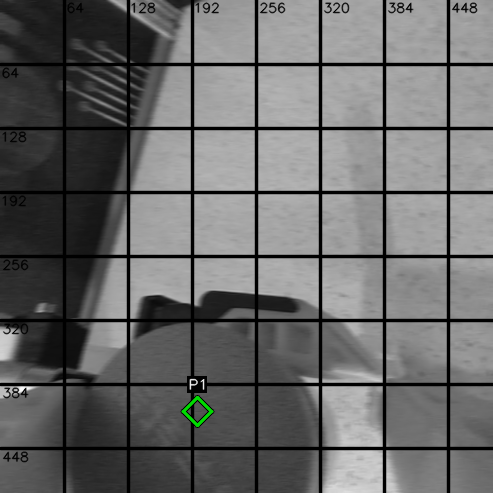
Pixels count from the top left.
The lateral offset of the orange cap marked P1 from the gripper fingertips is 0.8 centimetres left.
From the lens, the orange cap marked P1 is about 7.8 centimetres away.
